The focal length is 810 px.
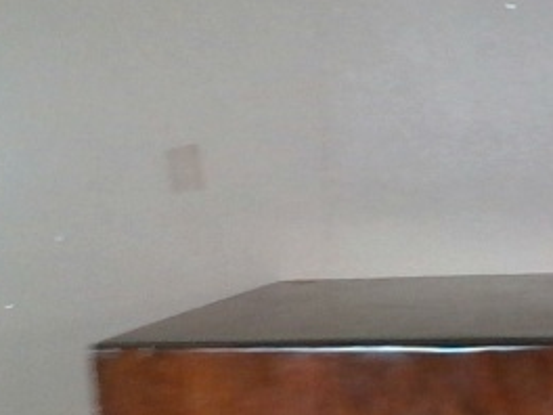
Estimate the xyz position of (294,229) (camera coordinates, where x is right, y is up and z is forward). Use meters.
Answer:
(0.012, -0.014, 0.524)

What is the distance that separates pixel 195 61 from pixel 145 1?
0.05m

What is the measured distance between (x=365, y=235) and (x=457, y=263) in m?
0.06

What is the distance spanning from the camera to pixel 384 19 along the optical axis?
500mm

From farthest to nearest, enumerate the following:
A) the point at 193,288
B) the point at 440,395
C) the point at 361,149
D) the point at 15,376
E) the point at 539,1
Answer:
the point at 15,376 → the point at 193,288 → the point at 361,149 → the point at 539,1 → the point at 440,395

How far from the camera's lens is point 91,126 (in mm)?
572

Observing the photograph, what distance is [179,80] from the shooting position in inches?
21.59

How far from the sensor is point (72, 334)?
0.58 meters

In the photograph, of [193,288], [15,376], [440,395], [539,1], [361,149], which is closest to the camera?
[440,395]

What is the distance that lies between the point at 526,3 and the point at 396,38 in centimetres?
7.9

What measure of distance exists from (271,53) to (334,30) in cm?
4.3

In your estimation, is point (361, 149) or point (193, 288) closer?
point (361, 149)

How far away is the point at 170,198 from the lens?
0.55m

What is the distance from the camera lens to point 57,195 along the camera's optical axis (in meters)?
0.58

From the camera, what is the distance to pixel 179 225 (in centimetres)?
55.2

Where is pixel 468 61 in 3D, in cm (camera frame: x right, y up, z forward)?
(11.4, 8.7, 48.2)

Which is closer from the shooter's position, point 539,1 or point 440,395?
point 440,395

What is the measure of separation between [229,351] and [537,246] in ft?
0.77

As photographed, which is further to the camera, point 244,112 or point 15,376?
point 15,376

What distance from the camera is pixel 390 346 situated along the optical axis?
0.29 meters

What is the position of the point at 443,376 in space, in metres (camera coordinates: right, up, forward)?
(0.060, -0.061, 0.284)

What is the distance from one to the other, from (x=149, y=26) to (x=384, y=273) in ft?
0.72

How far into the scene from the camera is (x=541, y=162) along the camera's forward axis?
468 millimetres
